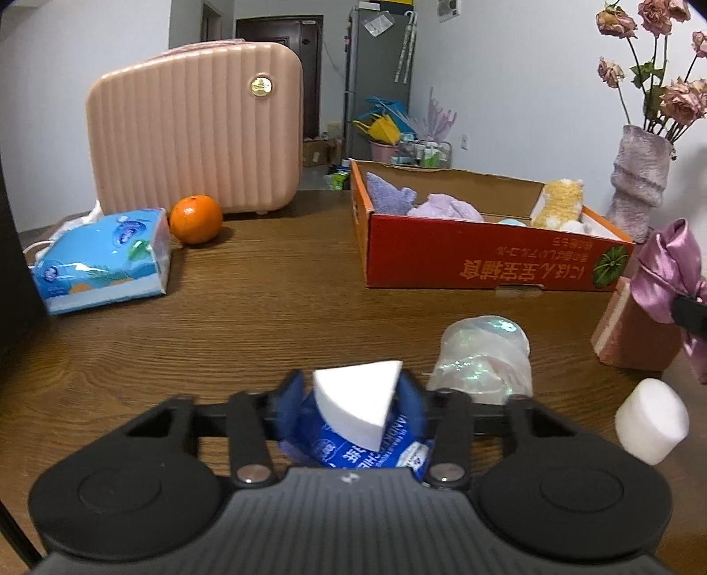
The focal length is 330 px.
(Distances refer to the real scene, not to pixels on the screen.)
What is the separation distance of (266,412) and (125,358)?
0.182m

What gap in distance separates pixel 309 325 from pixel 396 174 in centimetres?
30.3

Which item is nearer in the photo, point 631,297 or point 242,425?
point 242,425

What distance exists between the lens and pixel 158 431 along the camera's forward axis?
0.259ft

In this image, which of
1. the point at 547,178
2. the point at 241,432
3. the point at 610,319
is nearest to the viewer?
the point at 241,432

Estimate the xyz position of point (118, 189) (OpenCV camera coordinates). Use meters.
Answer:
(-0.323, -0.148, 0.357)

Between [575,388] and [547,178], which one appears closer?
[575,388]

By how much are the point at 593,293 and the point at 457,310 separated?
0.656 feet

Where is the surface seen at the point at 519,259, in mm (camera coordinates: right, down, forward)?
(160, -35, 285)

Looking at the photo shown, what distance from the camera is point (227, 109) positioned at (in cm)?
33.6

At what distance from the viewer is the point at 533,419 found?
0.083 m

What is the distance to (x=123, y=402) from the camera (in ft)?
0.567

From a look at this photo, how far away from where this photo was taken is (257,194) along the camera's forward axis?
1.332 ft

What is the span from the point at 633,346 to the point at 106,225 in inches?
19.75

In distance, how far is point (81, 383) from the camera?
6.97 inches

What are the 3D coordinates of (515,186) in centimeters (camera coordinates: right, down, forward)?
(26.6, -17.8, 47.2)

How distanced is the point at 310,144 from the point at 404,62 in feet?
5.973

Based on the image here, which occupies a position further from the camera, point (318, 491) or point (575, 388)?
point (575, 388)

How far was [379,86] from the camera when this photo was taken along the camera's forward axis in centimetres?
250.8

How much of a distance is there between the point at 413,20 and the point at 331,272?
305.6 centimetres

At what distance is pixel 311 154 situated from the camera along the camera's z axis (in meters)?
3.929

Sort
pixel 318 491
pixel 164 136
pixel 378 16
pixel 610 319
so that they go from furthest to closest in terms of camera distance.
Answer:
pixel 378 16
pixel 164 136
pixel 610 319
pixel 318 491

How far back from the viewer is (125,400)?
0.572 ft
